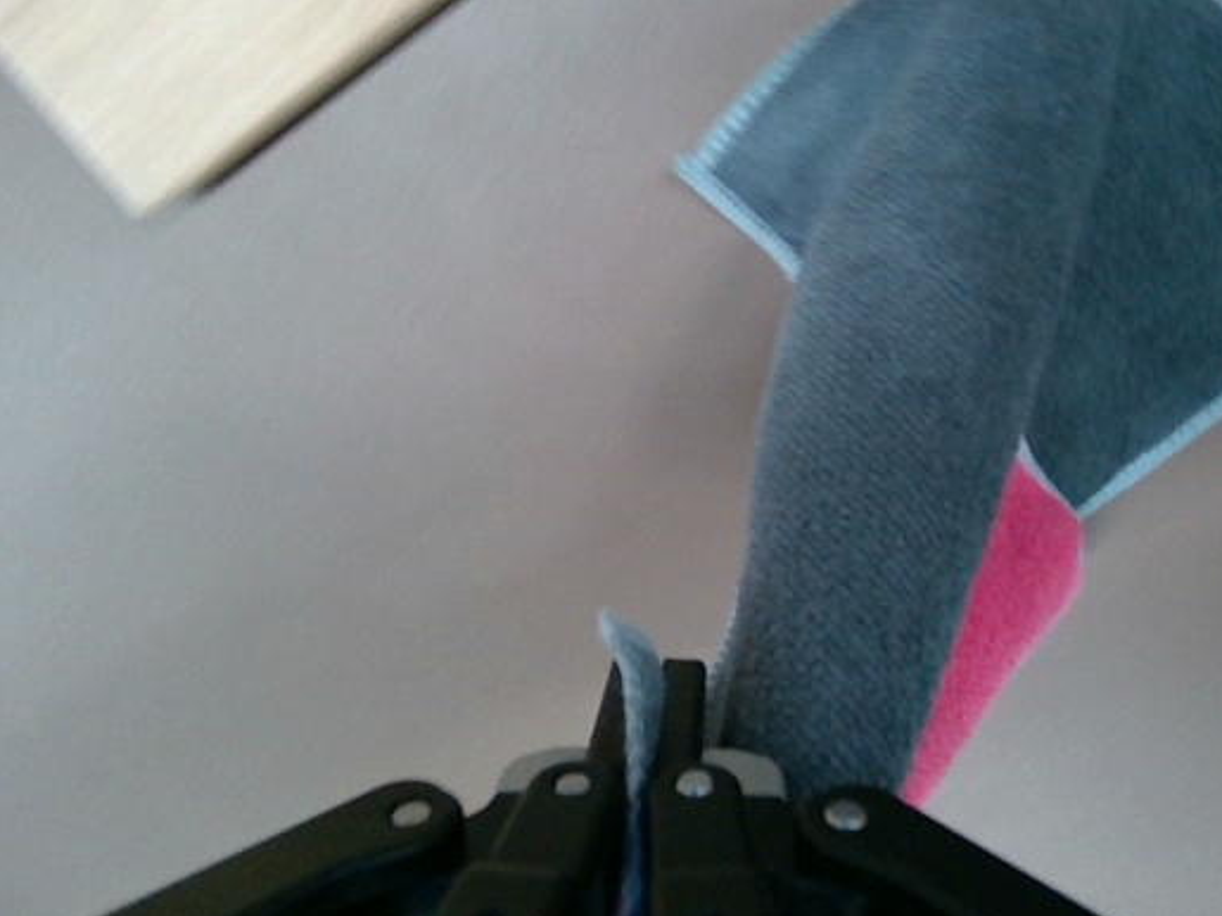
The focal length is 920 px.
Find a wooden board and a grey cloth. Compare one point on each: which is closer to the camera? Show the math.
Wooden board: at (164, 43), depth: about 22.7 cm
Grey cloth: at (1066, 210), depth: about 16.5 cm
Depths: 16.5 < 22.7
Answer: grey cloth
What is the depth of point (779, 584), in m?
0.150
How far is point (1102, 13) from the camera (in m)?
0.180
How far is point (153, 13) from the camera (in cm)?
22.4
